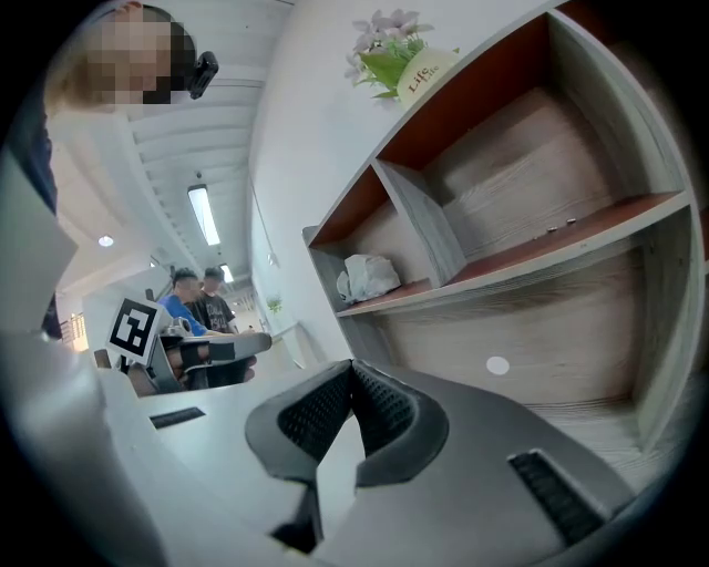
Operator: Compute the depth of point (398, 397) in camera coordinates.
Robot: Approximately 70 mm.
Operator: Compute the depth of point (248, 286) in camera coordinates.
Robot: Approximately 4011 mm.
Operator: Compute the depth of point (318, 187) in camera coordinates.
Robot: Approximately 573 mm.
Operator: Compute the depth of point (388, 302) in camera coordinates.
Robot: Approximately 281 mm.
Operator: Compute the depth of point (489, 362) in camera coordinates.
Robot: Approximately 277 mm.
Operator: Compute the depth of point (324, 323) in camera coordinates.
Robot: Approximately 918 mm.
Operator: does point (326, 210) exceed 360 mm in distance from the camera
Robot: Yes.
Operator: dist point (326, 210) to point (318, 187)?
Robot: Approximately 101 mm.
